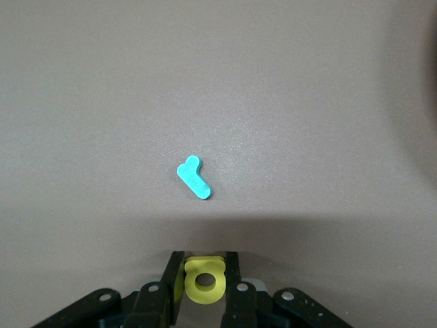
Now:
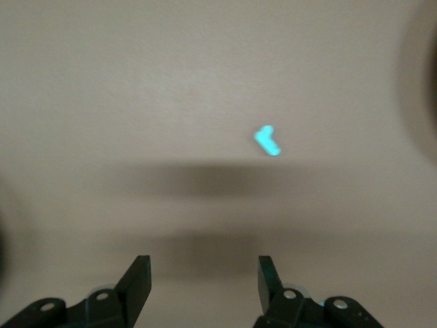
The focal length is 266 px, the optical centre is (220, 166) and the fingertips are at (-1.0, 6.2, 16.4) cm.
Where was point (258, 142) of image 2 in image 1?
[182, 179]
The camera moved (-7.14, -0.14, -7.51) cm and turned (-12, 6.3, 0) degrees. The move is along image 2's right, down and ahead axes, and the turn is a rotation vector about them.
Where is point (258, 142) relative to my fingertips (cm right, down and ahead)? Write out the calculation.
Match in image 1: (182, 179)
Lens distortion: small
Corrected for the turn = (182, 179) rotated by (12, -6.3, 0) degrees = (151, 123)
Shift in x = 151 - 258 = -107 px
Pixels from centre = 151 - 220 = -69 px
Depth = (focal length * move right - pixels from centre * move ahead) / shift = (266 * (-7.14) - (-69) * (-7.51)) / (-107) = (-1899.24 - 518.19) / (-107) = -2417.43 / (-107) = 22.6 cm
Right of the camera = (x - centre x) * depth / focal length = (258 - 220) * 22.6 / 266 = 3.2 cm
Down from the camera = (y - centre y) * depth / focal length = (142 - 166) * 22.6 / 266 = -2.0 cm
From the fingertips = (right, down, depth) - fingertips = (3.2, -2.0, 22.6) - (-1.0, 6.2, 16.4) = (4.2, -8.2, 6.2) cm
Is that point where the fingertips would close? no
